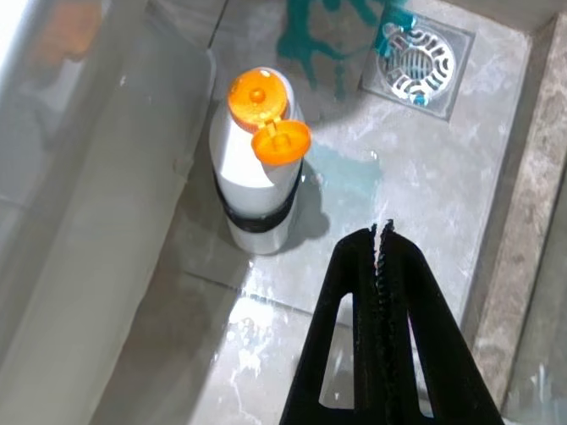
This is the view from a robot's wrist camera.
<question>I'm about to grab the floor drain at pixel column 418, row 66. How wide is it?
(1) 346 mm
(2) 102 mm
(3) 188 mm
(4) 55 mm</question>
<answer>2</answer>
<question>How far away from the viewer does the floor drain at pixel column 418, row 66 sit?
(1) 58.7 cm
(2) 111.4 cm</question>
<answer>1</answer>
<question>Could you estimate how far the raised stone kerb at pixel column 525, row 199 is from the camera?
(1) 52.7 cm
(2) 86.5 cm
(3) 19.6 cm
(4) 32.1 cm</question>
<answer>1</answer>
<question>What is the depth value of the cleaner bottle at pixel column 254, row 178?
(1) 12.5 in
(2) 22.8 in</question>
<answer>1</answer>
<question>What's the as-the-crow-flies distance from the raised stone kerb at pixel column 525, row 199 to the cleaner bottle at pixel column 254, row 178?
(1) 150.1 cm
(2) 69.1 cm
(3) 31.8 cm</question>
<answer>3</answer>
